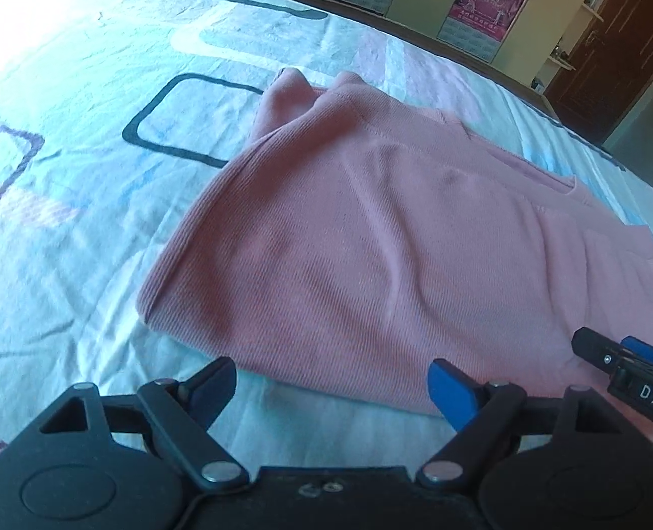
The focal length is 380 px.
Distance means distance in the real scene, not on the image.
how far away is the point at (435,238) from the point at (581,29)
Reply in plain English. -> Looks like 309.2 cm.
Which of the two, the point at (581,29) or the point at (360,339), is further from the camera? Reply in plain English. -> The point at (581,29), by depth.
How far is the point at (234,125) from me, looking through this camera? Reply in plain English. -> It's about 26.1 cm away.
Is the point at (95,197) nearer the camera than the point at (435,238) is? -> Yes.
